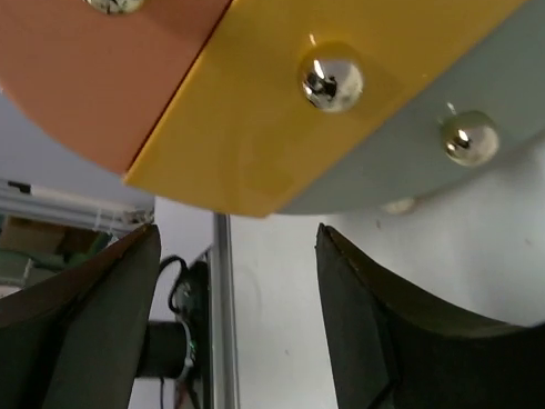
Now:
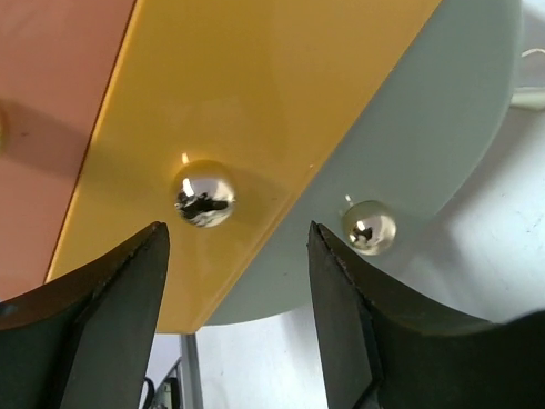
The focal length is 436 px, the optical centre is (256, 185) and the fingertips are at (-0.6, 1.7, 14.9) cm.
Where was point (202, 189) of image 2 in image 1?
[331, 72]
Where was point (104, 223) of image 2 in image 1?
[216, 97]
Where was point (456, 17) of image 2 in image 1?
out of view
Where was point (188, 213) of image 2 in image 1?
[313, 95]
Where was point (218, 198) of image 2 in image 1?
[348, 83]
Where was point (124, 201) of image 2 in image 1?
[243, 76]
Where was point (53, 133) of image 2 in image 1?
out of view
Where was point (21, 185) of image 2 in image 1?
[148, 42]
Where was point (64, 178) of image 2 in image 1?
[191, 41]
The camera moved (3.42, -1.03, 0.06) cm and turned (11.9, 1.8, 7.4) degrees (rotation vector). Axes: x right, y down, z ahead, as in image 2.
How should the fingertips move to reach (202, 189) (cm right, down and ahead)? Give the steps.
In image 1: (331, 72)
Lens distortion: small
With the camera's turn undone = (331, 72) rotated by (-11.9, -1.8, -7.4) degrees = (306, 158)
Parallax in x = 306 - 202 = 104 px
Pixels from centre = 306 - 256 = 50 px
Depth = (focal length * move right - pixels from centre * move ahead) / parallax = (436 * 3.42 - 50 * 0.06) / 104 = (1491.12 - 3) / 104 = 1488.12 / 104 = 14.3 cm
Right of the camera = (x - centre x) * depth / focal length = (202 - 256) * 14.3 / 436 = -1.8 cm
Down from the camera = (y - centre y) * depth / focal length = (189 - 185) * 14.3 / 436 = 0.1 cm
From the fingertips = (right, down, depth) - fingertips = (-1.8, 0.1, 14.3) - (-0.6, 1.7, 14.9) = (-1.2, -1.6, -0.6) cm
Between the fingers? maybe
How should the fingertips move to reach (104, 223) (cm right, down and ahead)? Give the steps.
In image 1: (216, 97)
Lens distortion: small
With the camera's turn undone = (216, 97) rotated by (-11.9, -1.8, -7.4) degrees = (198, 195)
Parallax in x = 198 - 104 = 94 px
Pixels from centre = 198 - 256 = -58 px
Depth = (focal length * move right - pixels from centre * move ahead) / parallax = (436 * 3.42 - (-58) * 0.06) / 94 = (1491.12 - (-3.48)) / 94 = 1494.6 / 94 = 15.9 cm
Right of the camera = (x - centre x) * depth / focal length = (104 - 256) * 15.9 / 436 = -5.5 cm
Down from the camera = (y - centre y) * depth / focal length = (223 - 185) * 15.9 / 436 = 1.4 cm
From the fingertips = (right, down, depth) - fingertips = (-5.5, 1.4, 15.9) - (-0.6, 1.7, 14.9) = (-4.9, -0.3, 1.0) cm
Between the fingers? maybe
